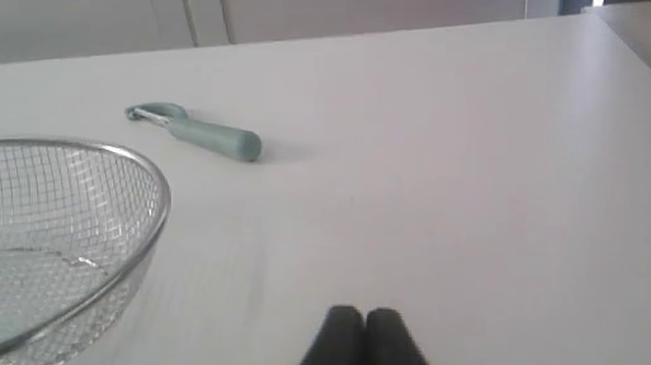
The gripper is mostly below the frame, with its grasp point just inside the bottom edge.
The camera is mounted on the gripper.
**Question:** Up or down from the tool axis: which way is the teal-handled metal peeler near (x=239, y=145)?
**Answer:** In the tool frame, pointing straight at the teal-handled metal peeler near (x=239, y=145) requires the gripper to move down.

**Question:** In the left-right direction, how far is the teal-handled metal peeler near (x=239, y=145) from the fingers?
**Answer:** Roughly 10 cm to the left for the teal-handled metal peeler near (x=239, y=145).

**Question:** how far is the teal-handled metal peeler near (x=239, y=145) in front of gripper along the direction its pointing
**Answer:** 37 cm forward.

